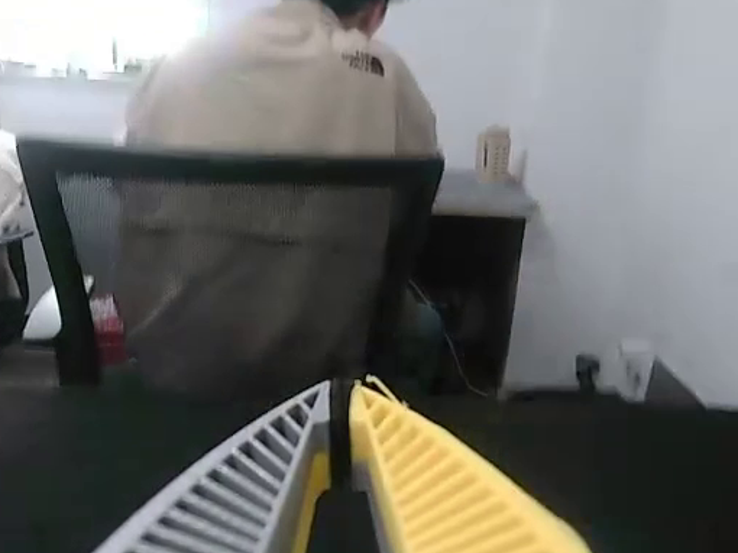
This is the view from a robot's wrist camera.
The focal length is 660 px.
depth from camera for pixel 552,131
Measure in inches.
74.2

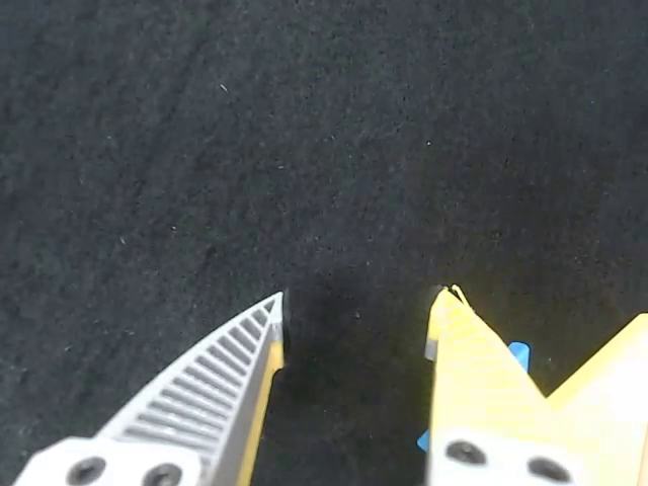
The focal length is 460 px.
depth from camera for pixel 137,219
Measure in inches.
5.5

